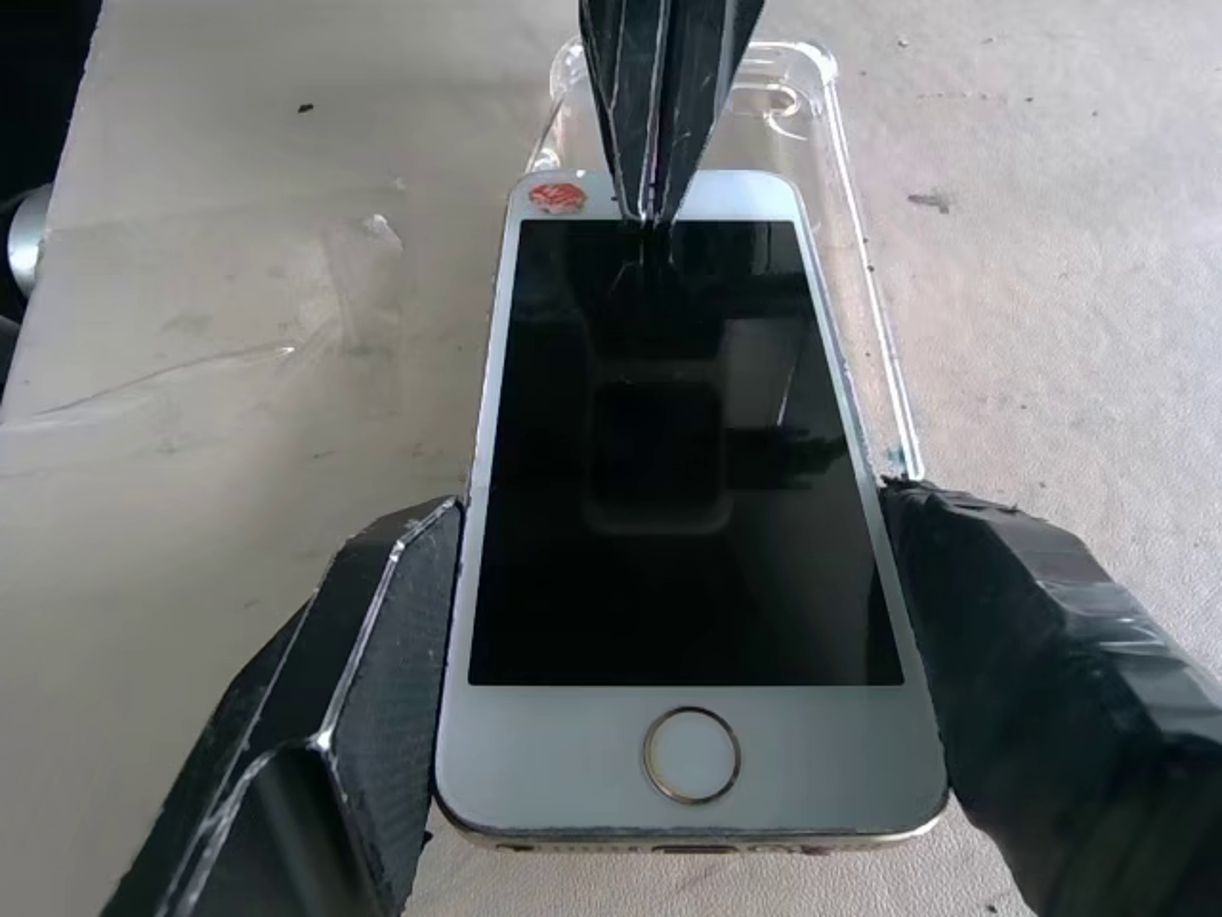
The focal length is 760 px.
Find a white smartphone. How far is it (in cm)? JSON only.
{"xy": [684, 669], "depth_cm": 8.5}
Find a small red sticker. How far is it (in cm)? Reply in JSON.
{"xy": [558, 199], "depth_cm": 13.8}
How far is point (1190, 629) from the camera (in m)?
0.110
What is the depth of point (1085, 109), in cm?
16.8
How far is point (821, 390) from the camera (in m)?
0.111
